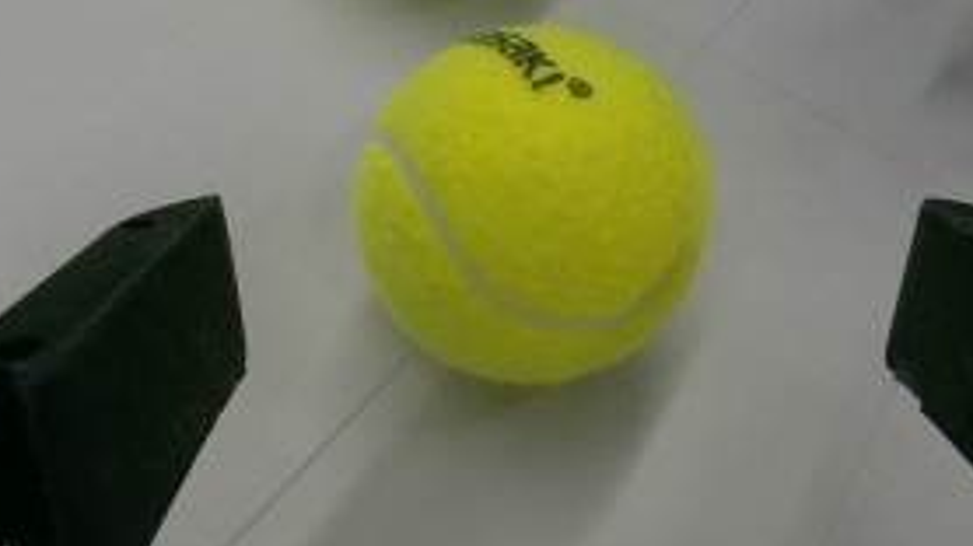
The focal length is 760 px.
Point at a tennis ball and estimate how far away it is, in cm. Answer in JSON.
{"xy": [530, 187], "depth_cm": 11.4}
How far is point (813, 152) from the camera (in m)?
0.22
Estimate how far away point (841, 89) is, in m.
0.24
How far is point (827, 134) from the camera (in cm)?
22.3
